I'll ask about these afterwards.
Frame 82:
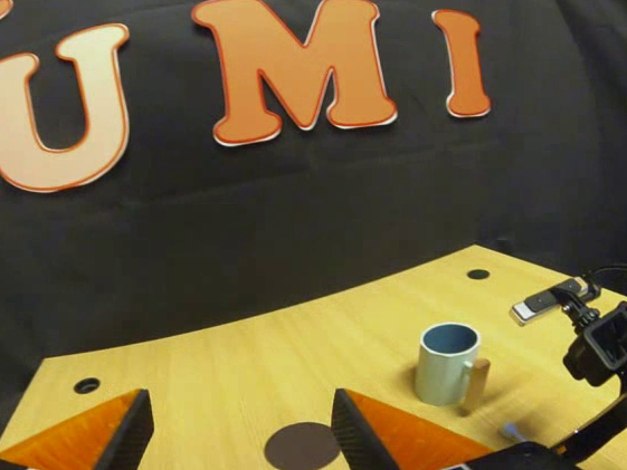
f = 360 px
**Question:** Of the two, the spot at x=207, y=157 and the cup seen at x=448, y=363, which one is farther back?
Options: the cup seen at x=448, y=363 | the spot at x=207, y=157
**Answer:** the spot at x=207, y=157

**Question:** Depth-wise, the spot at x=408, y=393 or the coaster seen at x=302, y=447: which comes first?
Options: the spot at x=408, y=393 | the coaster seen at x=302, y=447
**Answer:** the coaster seen at x=302, y=447

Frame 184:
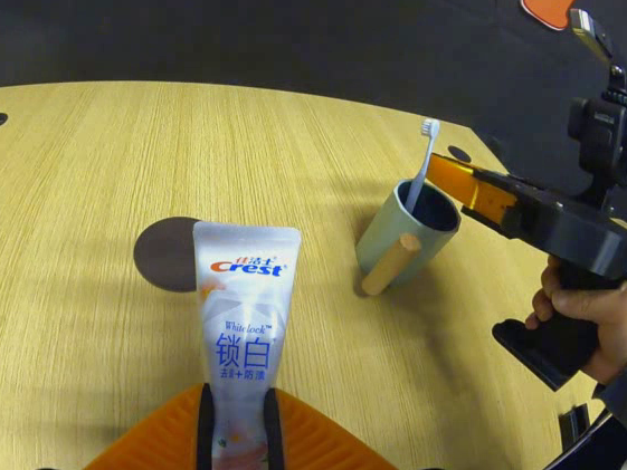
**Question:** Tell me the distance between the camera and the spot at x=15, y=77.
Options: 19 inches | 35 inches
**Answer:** 19 inches

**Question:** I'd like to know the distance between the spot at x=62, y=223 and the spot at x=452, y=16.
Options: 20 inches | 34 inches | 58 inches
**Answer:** 34 inches

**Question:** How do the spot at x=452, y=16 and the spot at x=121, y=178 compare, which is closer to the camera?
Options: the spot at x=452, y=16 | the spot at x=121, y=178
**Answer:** the spot at x=121, y=178

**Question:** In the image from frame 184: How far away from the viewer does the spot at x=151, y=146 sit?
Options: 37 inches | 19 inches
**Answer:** 19 inches

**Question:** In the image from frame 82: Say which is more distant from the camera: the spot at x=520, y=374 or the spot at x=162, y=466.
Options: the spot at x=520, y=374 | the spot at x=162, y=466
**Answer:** the spot at x=520, y=374

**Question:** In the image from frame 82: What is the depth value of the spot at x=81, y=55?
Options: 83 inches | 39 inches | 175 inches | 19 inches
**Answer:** 19 inches

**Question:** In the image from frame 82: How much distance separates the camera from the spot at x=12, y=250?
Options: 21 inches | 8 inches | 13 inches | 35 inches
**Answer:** 21 inches

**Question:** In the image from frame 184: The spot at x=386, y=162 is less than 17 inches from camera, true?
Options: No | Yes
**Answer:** No

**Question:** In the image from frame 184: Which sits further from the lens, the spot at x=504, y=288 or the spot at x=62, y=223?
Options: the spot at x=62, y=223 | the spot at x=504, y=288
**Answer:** the spot at x=504, y=288

